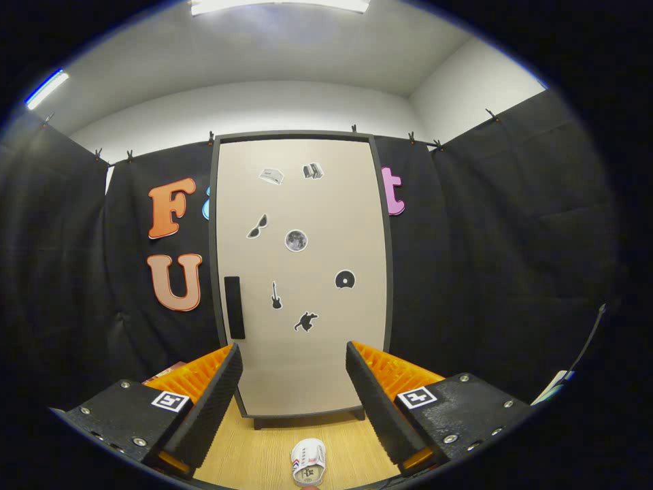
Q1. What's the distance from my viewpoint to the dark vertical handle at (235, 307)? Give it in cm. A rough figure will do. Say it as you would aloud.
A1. thirty-seven centimetres

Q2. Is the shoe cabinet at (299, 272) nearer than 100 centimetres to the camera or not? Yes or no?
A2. yes

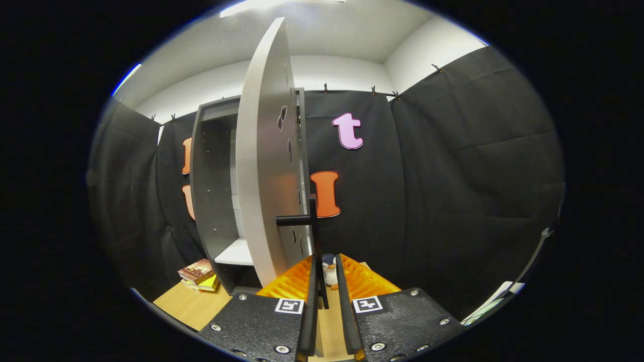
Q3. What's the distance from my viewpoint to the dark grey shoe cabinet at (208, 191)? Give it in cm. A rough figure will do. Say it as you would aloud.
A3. forty-seven centimetres

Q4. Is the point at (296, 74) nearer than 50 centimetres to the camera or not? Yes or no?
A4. no

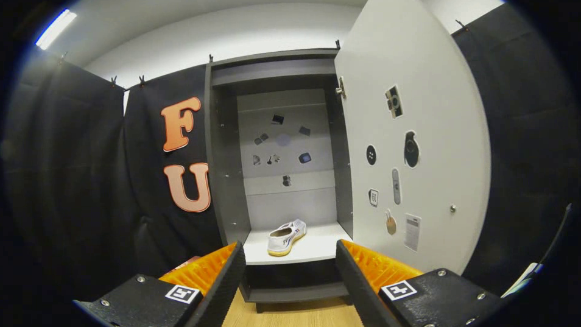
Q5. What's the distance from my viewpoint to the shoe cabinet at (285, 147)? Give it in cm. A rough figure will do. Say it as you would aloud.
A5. seventy-six centimetres

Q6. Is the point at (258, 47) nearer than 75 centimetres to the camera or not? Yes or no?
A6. no

